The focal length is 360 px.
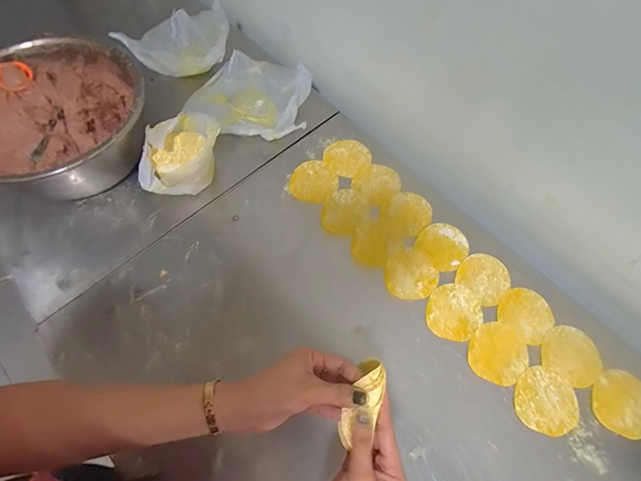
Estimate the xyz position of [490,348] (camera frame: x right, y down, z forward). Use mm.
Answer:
(239, 152, 505)

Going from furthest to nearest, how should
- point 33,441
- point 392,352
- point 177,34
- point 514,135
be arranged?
point 177,34, point 514,135, point 392,352, point 33,441

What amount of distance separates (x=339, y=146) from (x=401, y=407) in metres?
0.431

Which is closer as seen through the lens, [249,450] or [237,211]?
[249,450]

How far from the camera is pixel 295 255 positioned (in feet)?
1.830

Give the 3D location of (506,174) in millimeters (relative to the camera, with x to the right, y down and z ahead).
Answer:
(289, -103, 559)

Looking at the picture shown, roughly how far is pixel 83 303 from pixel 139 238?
0.120 metres

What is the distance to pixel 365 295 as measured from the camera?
0.535 m

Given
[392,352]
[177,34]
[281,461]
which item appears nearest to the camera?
[281,461]

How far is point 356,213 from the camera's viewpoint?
0.592m

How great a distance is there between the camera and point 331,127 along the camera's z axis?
0.668m

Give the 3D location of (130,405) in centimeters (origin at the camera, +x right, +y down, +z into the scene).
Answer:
(-16.0, 13.9, 30.3)

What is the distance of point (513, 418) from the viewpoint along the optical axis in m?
0.467

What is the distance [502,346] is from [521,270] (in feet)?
0.444

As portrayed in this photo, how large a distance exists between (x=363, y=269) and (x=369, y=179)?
163mm

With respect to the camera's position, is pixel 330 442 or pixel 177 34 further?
pixel 177 34

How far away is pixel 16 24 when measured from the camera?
859 millimetres

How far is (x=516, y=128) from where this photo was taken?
549 millimetres

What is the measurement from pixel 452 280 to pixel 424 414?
0.193 m

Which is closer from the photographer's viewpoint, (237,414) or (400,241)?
(237,414)

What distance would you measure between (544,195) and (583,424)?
311 millimetres

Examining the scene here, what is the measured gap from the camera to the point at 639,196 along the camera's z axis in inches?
18.34

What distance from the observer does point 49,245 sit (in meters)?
0.555
